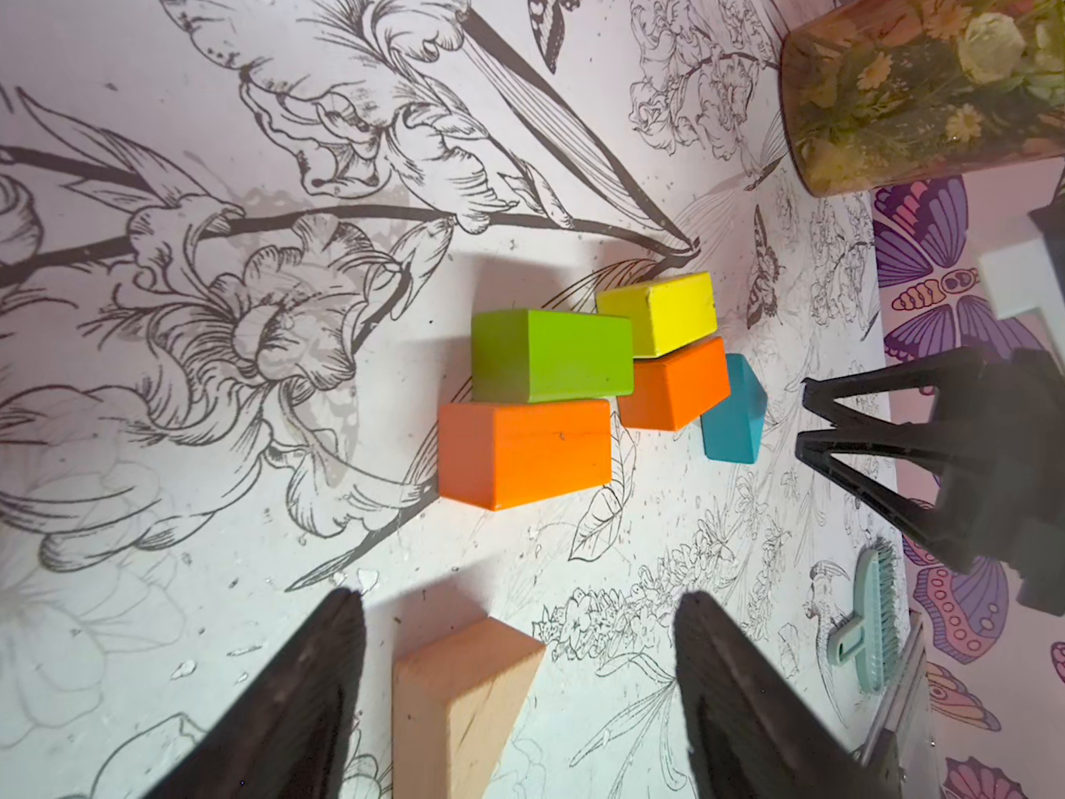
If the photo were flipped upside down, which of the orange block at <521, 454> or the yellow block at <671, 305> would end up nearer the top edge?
the orange block
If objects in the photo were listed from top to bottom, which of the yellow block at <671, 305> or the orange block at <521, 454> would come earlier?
the yellow block
